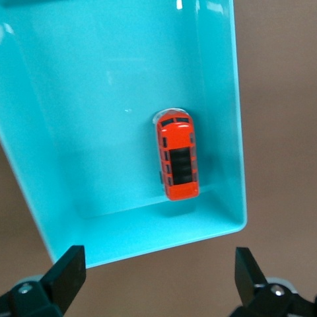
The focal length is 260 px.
Estimate depth: the bus seen at 178,164. In inches, please. around 13.2 inches
I need the depth offset of the surface at 273,144 relative to the surface at 2,137, please. In inches, please. around 5.6 inches
What's the depth of the box seen at 52,118 in this frame? In inches, please. around 13.8 inches
Where along the depth axis is the surface at 25,265, counting from the camera? In inches, please. around 16.7 inches
The surface at 162,48 is how far from the camera? In inches, please. around 13.1 inches
